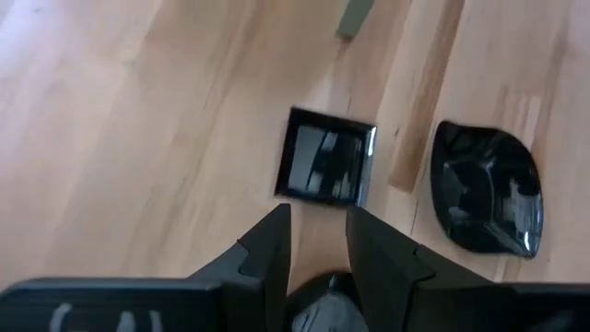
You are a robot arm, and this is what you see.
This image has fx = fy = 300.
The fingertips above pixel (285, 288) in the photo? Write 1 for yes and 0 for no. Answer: 1
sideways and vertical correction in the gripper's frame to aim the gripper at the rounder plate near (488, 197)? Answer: right 0.130 m and down 0.039 m
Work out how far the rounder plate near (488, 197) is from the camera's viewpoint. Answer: roughly 0.218 m
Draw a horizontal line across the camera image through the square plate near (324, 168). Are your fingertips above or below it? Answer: below
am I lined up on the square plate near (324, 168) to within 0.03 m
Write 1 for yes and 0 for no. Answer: 1
